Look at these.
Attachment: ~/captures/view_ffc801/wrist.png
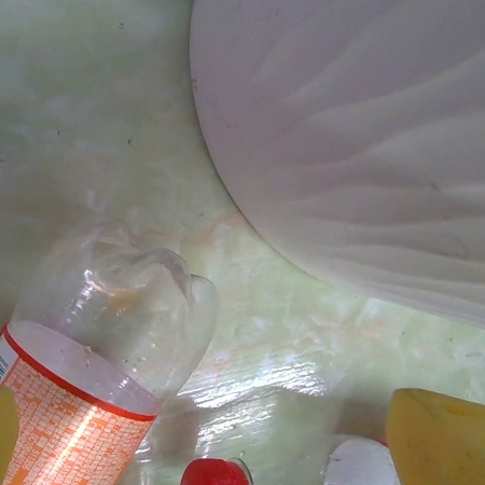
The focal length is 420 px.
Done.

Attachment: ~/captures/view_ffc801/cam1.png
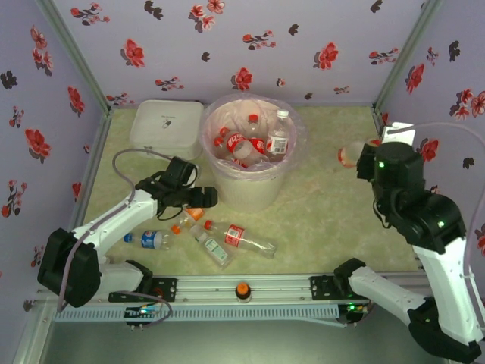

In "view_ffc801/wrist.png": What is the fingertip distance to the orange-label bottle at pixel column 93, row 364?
4.2 cm
